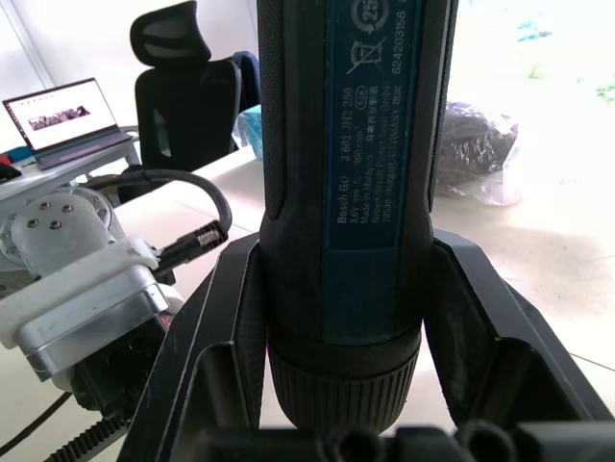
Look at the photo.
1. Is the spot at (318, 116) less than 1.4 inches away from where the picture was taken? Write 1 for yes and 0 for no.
0
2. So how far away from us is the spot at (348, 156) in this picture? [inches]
Roughly 2.5 inches.
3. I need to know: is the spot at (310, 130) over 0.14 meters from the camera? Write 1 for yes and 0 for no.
0
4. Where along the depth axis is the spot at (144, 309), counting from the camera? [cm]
Roughly 13.7 centimeters.
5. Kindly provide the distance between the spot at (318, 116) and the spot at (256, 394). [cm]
Roughly 5.1 centimeters.
